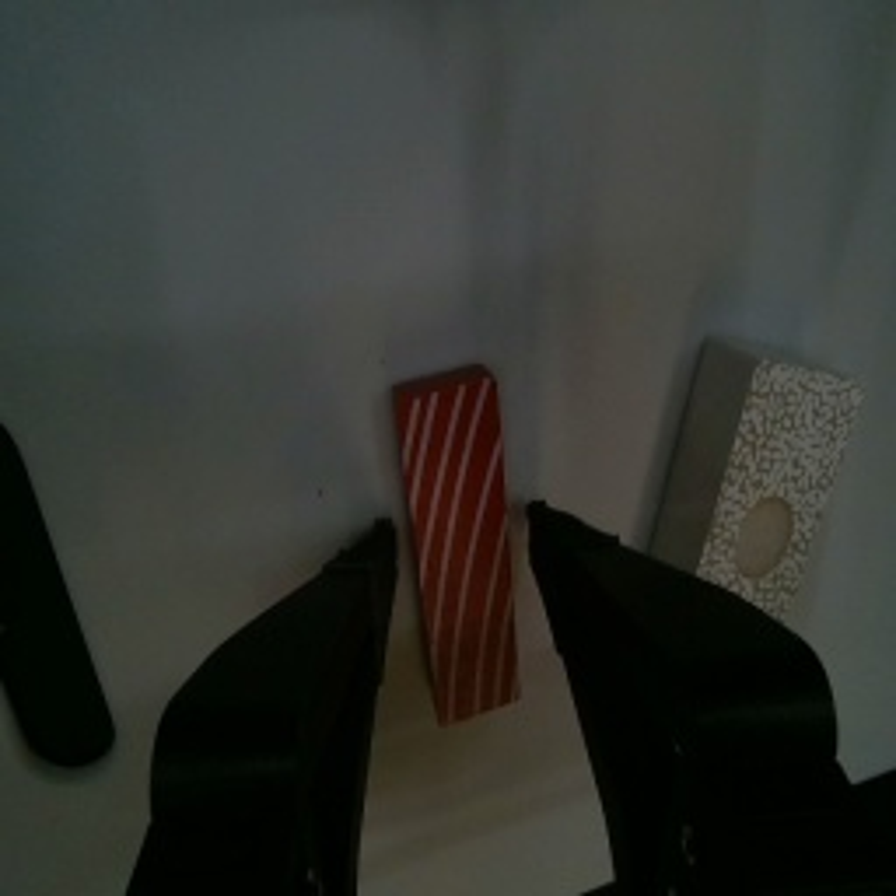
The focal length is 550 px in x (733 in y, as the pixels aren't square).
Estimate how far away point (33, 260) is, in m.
0.113
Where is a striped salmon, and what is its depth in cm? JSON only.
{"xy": [453, 540], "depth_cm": 13.6}
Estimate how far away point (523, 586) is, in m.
0.154
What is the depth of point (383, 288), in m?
0.128
